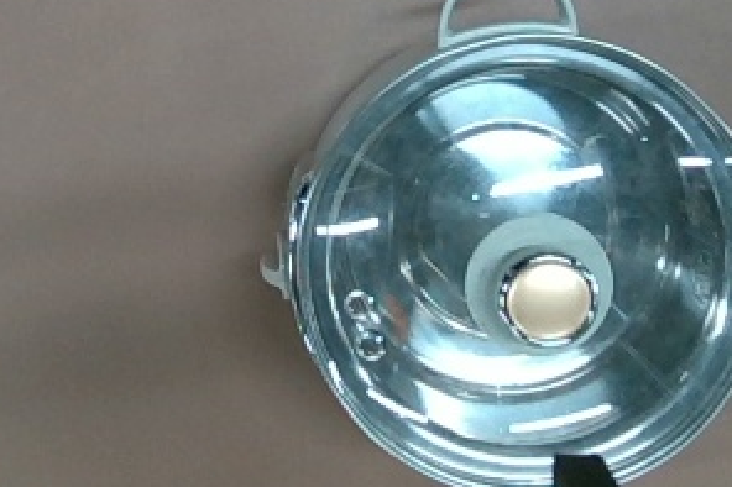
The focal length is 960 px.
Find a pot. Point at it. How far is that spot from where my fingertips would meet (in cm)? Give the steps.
Where the fingertips would meet: at (271, 473), depth ≈ 16.4 cm
Pot: at (530, 292), depth ≈ 43.4 cm
Ahead = object depth - fingertip depth = 43.4 - 16.4 = 27.0 cm
Right of the fingertips ≈ 9.9 cm
Down from the fingertips ≈ 1.6 cm
Straight-line distance = √(ahead² + right² + down²) = √(27.0² + 9.9² + 1.6²) = 28.8 cm
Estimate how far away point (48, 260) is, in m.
0.633
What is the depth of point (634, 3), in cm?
60.0
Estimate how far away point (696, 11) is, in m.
0.599
